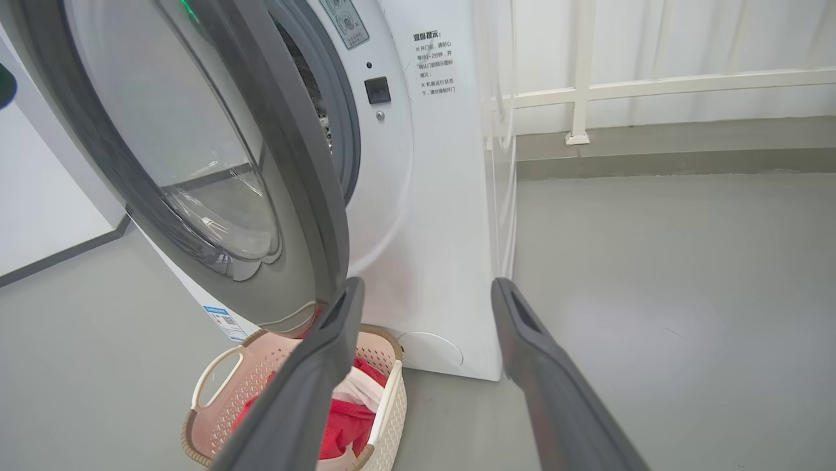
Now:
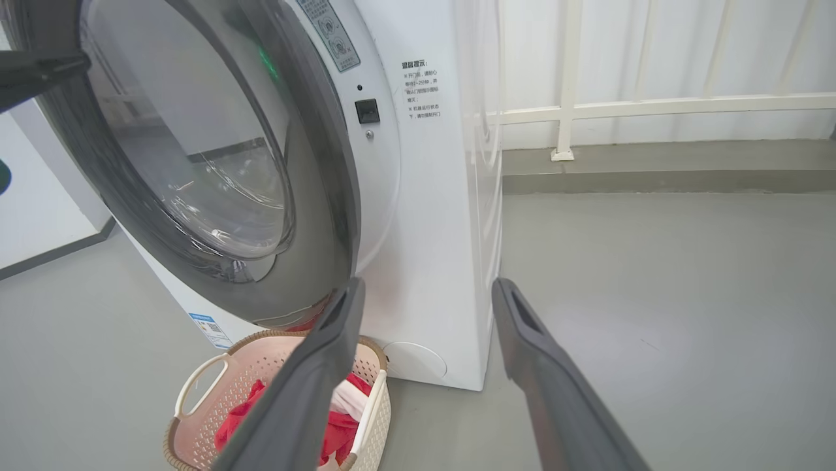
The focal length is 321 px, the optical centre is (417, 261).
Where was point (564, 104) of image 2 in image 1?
[579, 85]
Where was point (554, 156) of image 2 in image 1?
[568, 139]
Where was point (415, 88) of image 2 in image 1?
[427, 62]
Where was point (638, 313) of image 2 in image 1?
[660, 300]
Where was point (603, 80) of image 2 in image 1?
[619, 59]
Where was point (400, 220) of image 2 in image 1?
[414, 206]
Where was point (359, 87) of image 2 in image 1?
[368, 65]
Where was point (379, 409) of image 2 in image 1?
[395, 400]
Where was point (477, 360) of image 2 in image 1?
[494, 350]
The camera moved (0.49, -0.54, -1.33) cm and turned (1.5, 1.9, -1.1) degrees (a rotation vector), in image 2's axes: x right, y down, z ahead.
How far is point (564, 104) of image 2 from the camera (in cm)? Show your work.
Same point in image 1: (579, 85)
Lens distortion: small
With the camera's turn undone = (579, 85) rotated by (-1.5, -1.9, 1.1) degrees = (567, 101)
Parallax in x = 567 − 564 = 3 px, too small to triangulate
Depth ≈ 107.4 cm
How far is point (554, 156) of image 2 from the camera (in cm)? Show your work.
Same point in image 1: (568, 139)
Lens distortion: small
With the camera's turn undone = (568, 139) rotated by (-1.5, -1.9, 1.1) degrees = (556, 153)
Parallax in y = 153 − 156 = -3 px, too small to triangulate
Depth ≈ 116.9 cm
